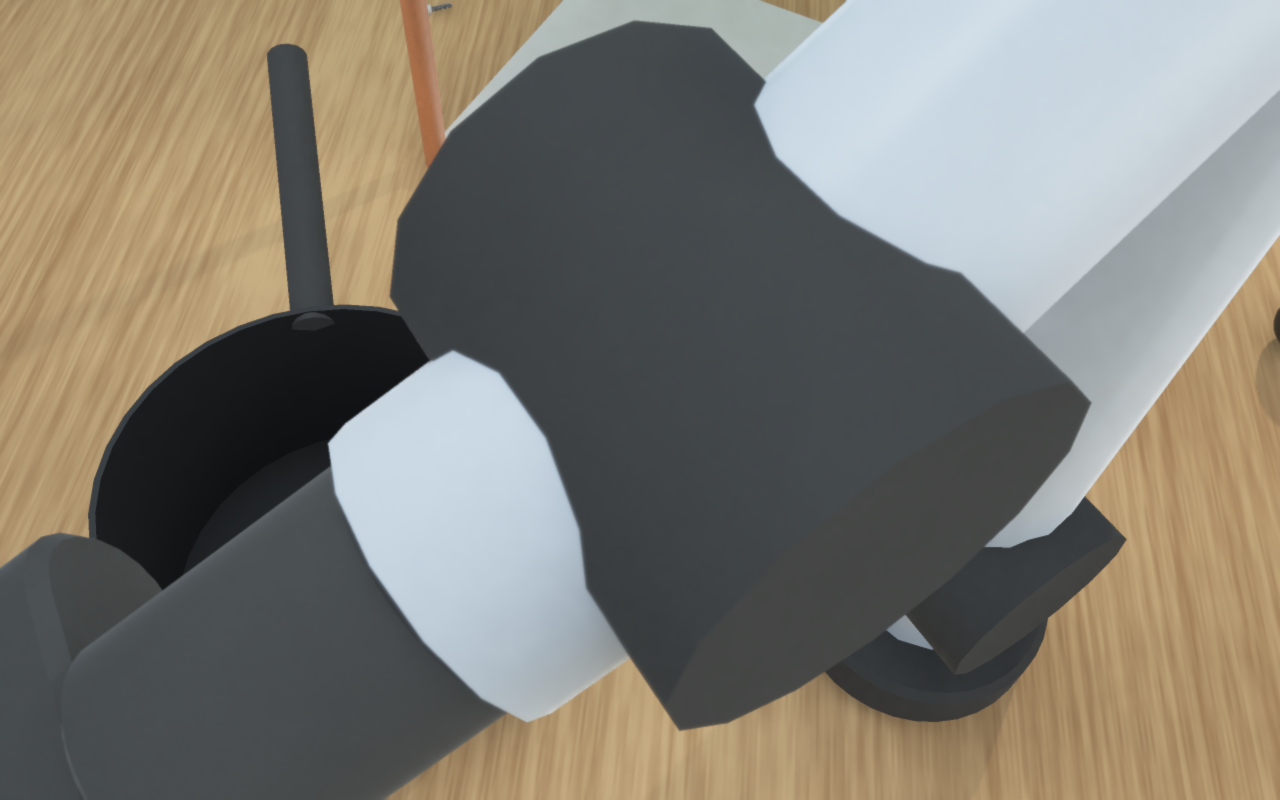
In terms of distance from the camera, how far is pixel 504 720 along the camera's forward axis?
58.2 cm

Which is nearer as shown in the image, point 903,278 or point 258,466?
point 903,278

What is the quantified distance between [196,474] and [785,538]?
1.650 ft

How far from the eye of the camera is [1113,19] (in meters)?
0.202

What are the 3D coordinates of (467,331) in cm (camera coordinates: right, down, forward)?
(-3.2, -1.3, 21.7)

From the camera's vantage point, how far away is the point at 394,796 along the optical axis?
55.9 centimetres

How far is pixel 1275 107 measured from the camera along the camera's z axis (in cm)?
29.1

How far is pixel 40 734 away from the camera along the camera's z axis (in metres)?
0.236

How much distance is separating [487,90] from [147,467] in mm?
377

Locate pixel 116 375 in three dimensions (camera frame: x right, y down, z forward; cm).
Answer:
(-31.1, -1.5, 68.9)

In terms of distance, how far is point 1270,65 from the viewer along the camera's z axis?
0.216 metres

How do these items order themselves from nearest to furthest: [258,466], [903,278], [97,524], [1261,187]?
[903,278] → [1261,187] → [97,524] → [258,466]

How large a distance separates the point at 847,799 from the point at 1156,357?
0.289 m

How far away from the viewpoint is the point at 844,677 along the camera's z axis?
58.3cm

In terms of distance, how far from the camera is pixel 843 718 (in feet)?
1.932

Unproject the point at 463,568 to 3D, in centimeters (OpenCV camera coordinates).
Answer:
(-3.1, 3.0, 20.6)

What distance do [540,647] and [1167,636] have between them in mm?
514

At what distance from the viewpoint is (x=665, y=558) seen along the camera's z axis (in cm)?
18.6

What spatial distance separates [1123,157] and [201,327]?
2.020 ft

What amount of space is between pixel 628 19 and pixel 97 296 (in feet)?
1.373

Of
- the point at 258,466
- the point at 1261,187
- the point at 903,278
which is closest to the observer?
the point at 903,278

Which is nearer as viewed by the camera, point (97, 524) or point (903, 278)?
point (903, 278)

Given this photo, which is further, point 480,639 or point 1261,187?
point 1261,187
